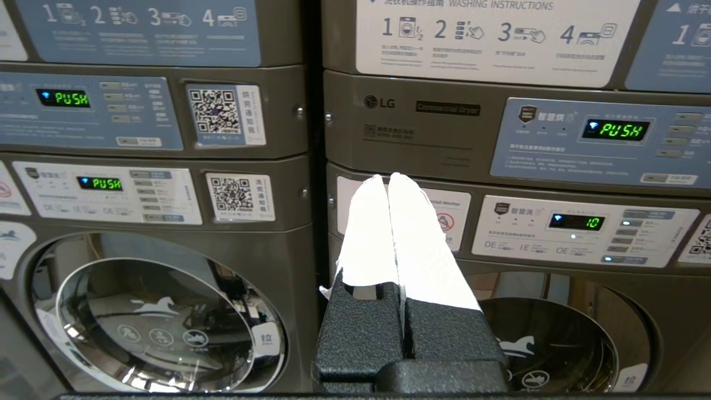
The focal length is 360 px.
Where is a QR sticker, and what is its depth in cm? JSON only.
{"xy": [240, 192], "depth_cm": 56.8}
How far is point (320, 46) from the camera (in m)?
0.501
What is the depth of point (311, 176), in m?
0.583
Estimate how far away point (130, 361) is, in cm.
82.2
